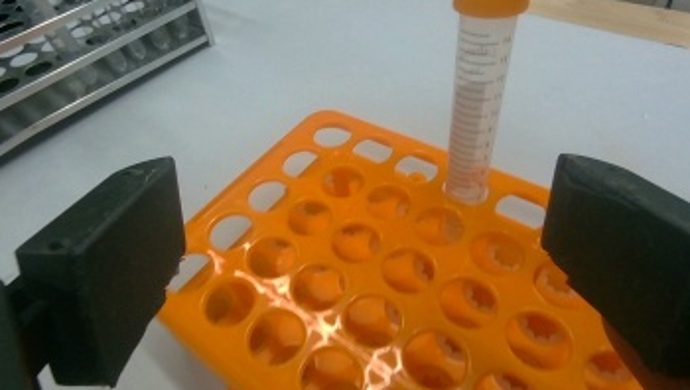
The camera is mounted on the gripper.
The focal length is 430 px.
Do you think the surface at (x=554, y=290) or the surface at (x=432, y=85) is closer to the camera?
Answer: The surface at (x=554, y=290)
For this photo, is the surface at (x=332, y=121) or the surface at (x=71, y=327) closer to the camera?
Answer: The surface at (x=71, y=327)
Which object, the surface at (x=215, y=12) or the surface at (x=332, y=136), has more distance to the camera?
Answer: The surface at (x=215, y=12)
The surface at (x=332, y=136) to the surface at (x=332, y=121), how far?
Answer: 2.3 cm
